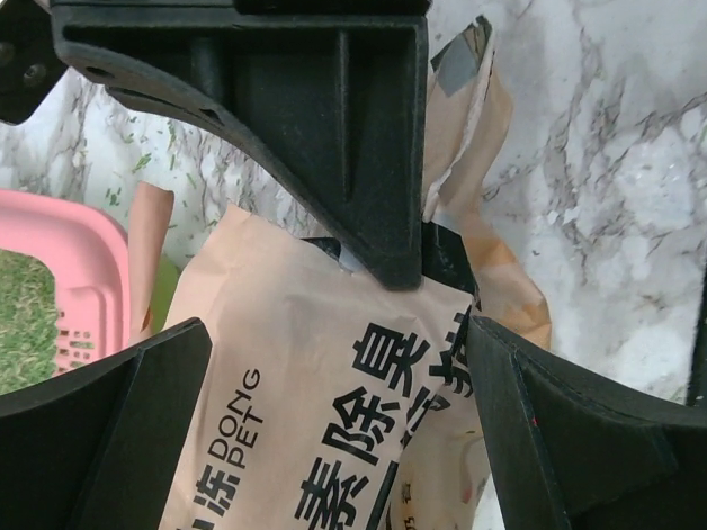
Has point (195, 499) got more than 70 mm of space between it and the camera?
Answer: yes
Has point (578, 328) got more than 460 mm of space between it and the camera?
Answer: no
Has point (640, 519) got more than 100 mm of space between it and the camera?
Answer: no
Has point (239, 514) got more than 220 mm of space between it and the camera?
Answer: no
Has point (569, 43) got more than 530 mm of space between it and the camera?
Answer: no
